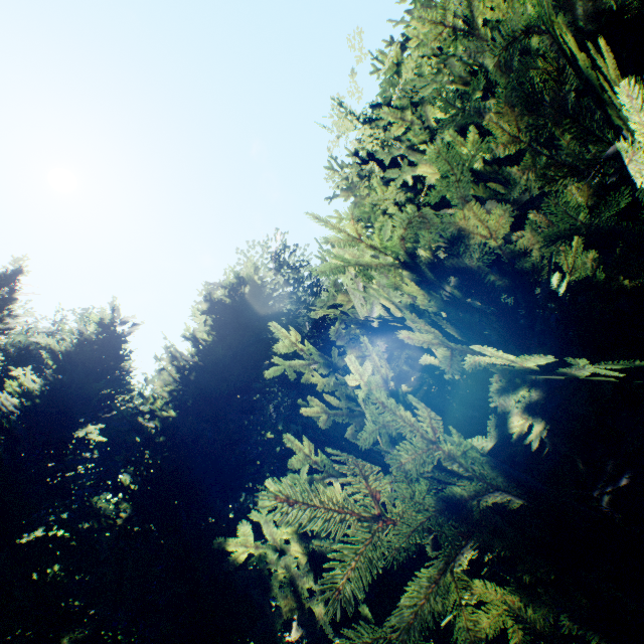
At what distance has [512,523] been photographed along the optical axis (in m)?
2.33

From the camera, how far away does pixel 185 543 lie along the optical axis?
8.36m

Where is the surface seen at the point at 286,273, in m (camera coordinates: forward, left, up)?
(25.27, 2.80, 3.83)

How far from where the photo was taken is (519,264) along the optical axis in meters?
3.65

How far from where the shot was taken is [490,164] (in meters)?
5.37

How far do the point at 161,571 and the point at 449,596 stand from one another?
9.14 meters

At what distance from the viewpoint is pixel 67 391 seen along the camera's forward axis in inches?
416

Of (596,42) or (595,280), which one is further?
(596,42)

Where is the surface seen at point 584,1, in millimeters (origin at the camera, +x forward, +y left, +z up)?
(4828, -3930, 4805)

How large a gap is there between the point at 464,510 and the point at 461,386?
219 centimetres

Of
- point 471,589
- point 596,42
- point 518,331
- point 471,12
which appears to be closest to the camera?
point 471,589

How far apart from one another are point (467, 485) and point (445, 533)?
394 millimetres

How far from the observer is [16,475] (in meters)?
9.34

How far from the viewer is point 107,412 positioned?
39.7ft

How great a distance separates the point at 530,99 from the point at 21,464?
48.6 ft

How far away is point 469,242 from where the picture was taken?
384cm

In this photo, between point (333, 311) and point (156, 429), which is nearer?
point (333, 311)

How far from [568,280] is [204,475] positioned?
34.6 feet

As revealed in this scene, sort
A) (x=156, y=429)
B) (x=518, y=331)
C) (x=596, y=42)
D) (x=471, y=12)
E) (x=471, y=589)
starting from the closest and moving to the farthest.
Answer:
(x=471, y=589) < (x=518, y=331) < (x=596, y=42) < (x=471, y=12) < (x=156, y=429)

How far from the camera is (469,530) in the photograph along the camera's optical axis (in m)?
2.24

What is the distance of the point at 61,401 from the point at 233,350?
5.67 m

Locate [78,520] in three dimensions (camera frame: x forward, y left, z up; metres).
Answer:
(7.91, 5.97, -4.88)

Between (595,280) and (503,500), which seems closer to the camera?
(503,500)
